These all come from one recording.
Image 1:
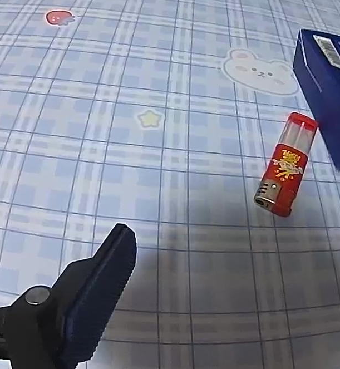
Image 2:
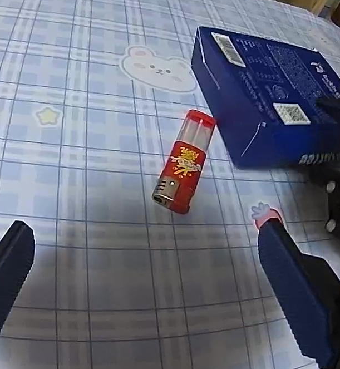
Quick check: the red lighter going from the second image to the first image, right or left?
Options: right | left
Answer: right
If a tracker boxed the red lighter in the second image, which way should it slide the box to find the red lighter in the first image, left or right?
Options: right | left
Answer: right
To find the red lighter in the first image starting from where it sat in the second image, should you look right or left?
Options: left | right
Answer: right
